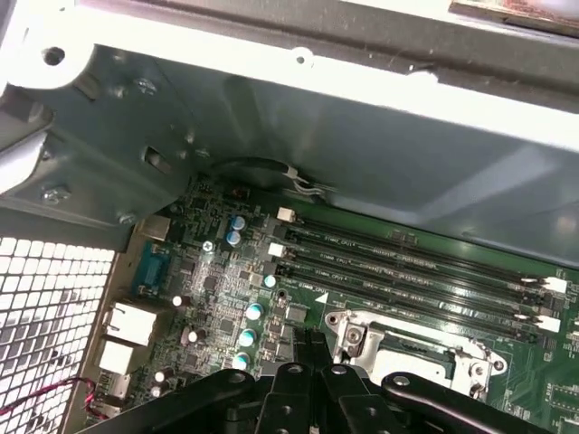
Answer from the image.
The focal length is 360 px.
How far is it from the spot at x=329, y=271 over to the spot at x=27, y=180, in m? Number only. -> 0.159
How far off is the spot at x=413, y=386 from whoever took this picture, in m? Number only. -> 0.104
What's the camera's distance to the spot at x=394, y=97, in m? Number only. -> 0.067
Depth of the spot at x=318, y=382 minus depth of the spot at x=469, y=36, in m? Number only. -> 0.048
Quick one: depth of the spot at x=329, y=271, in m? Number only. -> 0.212
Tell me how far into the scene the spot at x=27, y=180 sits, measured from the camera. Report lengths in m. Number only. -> 0.085
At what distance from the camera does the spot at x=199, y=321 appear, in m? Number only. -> 0.212
